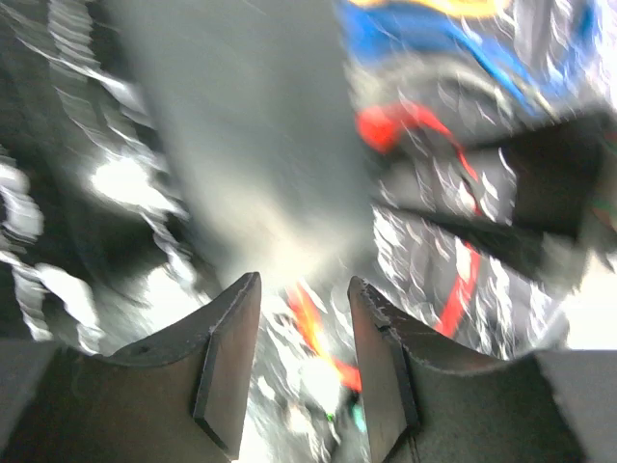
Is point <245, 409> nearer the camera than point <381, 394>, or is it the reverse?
Point <381, 394>
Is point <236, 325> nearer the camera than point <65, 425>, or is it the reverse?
Point <65, 425>
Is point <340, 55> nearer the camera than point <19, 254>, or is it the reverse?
Point <19, 254>
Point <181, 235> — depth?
Around 17.0 centimetres
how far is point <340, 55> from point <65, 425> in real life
Around 19.2 centimetres
